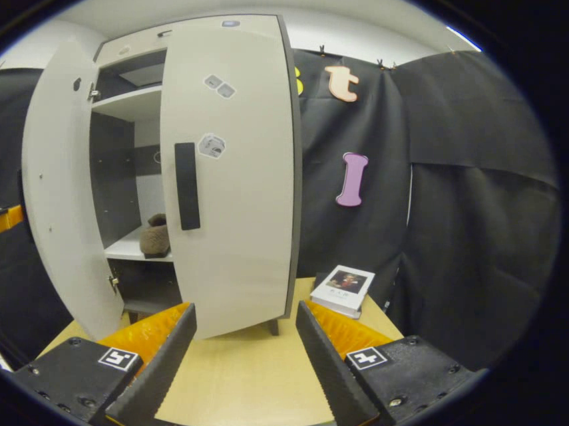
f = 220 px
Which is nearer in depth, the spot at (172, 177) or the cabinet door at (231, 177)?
The spot at (172, 177).
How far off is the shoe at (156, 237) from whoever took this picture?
39.5 centimeters.
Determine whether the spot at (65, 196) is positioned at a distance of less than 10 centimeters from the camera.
Nope.
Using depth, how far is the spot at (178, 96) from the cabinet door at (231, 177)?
18.6 centimeters.
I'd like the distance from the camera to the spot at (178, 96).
25.8 centimeters.
